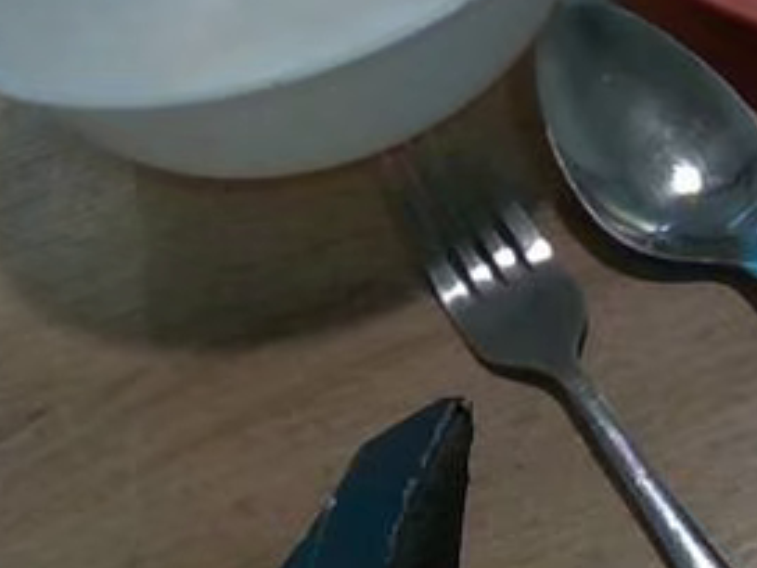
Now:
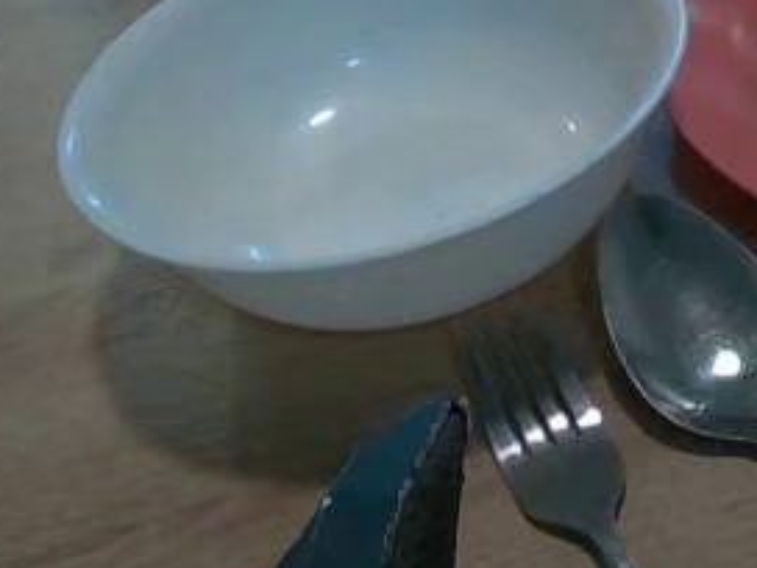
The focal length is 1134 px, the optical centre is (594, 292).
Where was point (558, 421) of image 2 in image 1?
[505, 258]
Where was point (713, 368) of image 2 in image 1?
[672, 187]
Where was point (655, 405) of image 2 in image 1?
[611, 230]
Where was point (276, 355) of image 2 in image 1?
[187, 213]
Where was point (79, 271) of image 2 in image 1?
out of view
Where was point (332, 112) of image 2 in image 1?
out of view
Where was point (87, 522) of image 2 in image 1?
out of view
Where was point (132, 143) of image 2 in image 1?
out of view
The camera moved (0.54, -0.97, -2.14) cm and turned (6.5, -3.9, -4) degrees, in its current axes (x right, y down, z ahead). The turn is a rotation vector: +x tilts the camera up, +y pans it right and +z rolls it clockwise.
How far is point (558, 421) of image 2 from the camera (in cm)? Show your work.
Match in image 1: (505, 258)
Lens distortion: small
Without the rotation = (505, 258) rotated by (-6.5, 3.9, 4) degrees = (580, 383)
Disparity in y = 383 - 421 = -38 px
Pixels from centre = 383 - 292 = 91 px
Depth = (focal length * move down - pixels from centre * move ahead) / disparity = (1134 * (-0.97) - 91 * (-2.14)) / (-38) = (-1099.98 - (-194.74)) / (-38) = -905.24 / (-38) = 23.8 cm
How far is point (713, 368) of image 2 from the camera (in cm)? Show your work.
Match in image 1: (672, 187)
Lens distortion: small
Without the rotation = (672, 187) rotated by (-6.5, 3.9, 4) degrees = (752, 324)
Disparity in y = 324 - 368 = -44 px
Pixels from centre = 324 - 292 = 32 px
Depth = (focal length * move down - pixels from centre * move ahead) / disparity = (1134 * (-0.97) - 32 * (-2.14)) / (-44) = (-1099.98 - (-68.48)) / (-44) = -1031.5 / (-44) = 23.4 cm
